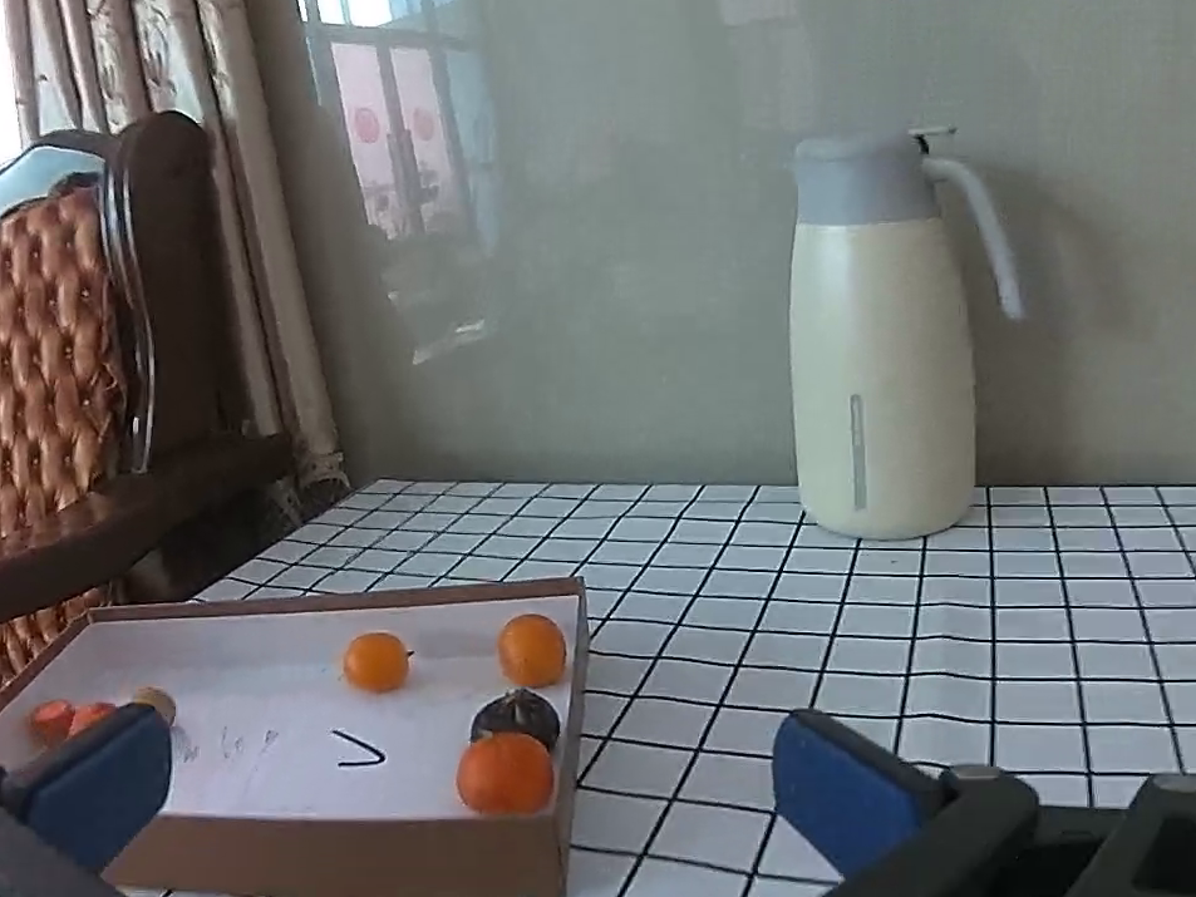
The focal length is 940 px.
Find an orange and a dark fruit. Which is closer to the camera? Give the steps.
Orange: at (507, 772), depth ≈ 39.2 cm
Dark fruit: at (521, 709), depth ≈ 44.1 cm
Compare the depths: 39.2 < 44.1
Closer: orange
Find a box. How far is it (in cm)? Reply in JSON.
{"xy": [305, 789], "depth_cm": 44.9}
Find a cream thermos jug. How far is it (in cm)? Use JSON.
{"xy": [884, 404], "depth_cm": 57.3}
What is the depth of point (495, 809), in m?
0.390
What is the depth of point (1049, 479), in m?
0.651
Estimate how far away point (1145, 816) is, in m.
0.069
